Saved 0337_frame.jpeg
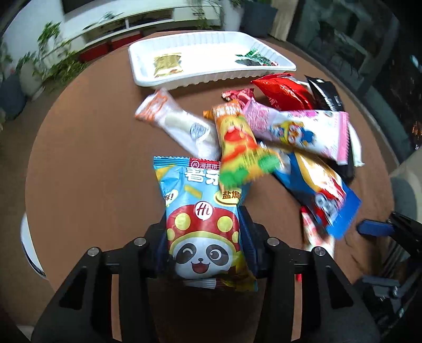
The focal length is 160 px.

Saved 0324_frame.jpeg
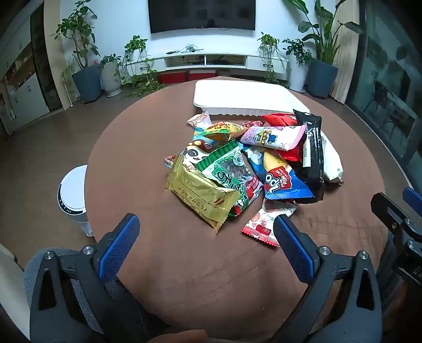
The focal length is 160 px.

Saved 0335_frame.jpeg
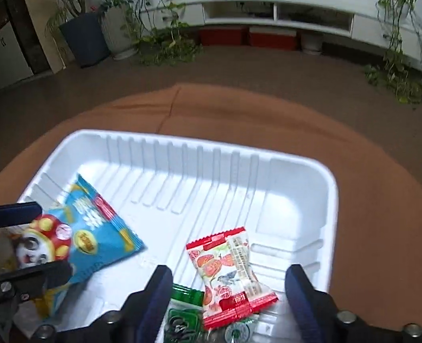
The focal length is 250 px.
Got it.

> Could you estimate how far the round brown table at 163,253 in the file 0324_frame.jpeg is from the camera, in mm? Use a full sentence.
Along the camera's viewing axis, the round brown table at 163,253 in the file 0324_frame.jpeg is 165 millimetres out.
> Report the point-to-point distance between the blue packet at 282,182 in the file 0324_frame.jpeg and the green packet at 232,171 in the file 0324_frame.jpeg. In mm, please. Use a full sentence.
As the crow flies, the blue packet at 282,182 in the file 0324_frame.jpeg to the green packet at 232,171 in the file 0324_frame.jpeg is 65 millimetres.
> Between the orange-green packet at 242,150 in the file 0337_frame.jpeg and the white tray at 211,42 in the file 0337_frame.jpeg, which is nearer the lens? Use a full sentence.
Depth-wise, of the white tray at 211,42 in the file 0337_frame.jpeg and the orange-green packet at 242,150 in the file 0337_frame.jpeg, the nearer is the orange-green packet.
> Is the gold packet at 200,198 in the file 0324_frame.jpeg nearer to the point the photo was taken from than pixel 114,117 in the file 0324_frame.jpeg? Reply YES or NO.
YES
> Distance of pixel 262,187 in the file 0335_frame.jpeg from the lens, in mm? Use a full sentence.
Pixel 262,187 in the file 0335_frame.jpeg is at a depth of 194 millimetres.
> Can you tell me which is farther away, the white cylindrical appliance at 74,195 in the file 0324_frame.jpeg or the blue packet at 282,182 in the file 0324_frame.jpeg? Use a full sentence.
Comparing how far the white cylindrical appliance at 74,195 in the file 0324_frame.jpeg and the blue packet at 282,182 in the file 0324_frame.jpeg are from the camera, the farther is the white cylindrical appliance.
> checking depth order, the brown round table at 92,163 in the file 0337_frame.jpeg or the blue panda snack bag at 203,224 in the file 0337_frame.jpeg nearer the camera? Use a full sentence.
Comparing the brown round table at 92,163 in the file 0337_frame.jpeg and the blue panda snack bag at 203,224 in the file 0337_frame.jpeg, the smaller distance from the camera belongs to the blue panda snack bag.
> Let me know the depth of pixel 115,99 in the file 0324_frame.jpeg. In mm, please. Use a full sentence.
Pixel 115,99 in the file 0324_frame.jpeg has a depth from the camera of 1745 millimetres.
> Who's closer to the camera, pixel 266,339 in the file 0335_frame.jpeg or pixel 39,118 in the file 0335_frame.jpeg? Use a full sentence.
Of pixel 266,339 in the file 0335_frame.jpeg and pixel 39,118 in the file 0335_frame.jpeg, the shallower in depth is pixel 266,339 in the file 0335_frame.jpeg.
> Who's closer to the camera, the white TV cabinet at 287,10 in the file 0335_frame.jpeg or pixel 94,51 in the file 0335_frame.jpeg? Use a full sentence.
Between the white TV cabinet at 287,10 in the file 0335_frame.jpeg and pixel 94,51 in the file 0335_frame.jpeg, the one that comes first in depth is the white TV cabinet at 287,10 in the file 0335_frame.jpeg.
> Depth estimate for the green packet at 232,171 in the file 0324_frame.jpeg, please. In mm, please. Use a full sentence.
The estimated depth of the green packet at 232,171 in the file 0324_frame.jpeg from the camera is 202 millimetres.
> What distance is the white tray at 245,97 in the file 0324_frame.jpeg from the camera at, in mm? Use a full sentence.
The camera's distance to the white tray at 245,97 in the file 0324_frame.jpeg comes out to 475 millimetres.
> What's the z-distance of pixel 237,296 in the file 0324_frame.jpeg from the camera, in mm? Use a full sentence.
Pixel 237,296 in the file 0324_frame.jpeg has a depth from the camera of 129 millimetres.
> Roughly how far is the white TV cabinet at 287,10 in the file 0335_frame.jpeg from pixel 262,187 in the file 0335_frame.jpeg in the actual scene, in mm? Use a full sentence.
The white TV cabinet at 287,10 in the file 0335_frame.jpeg and pixel 262,187 in the file 0335_frame.jpeg sit about 1710 millimetres from each other.
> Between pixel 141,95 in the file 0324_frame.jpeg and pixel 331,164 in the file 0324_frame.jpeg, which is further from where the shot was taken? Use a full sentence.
Of pixel 331,164 in the file 0324_frame.jpeg and pixel 141,95 in the file 0324_frame.jpeg, the camera is farther from pixel 141,95 in the file 0324_frame.jpeg.
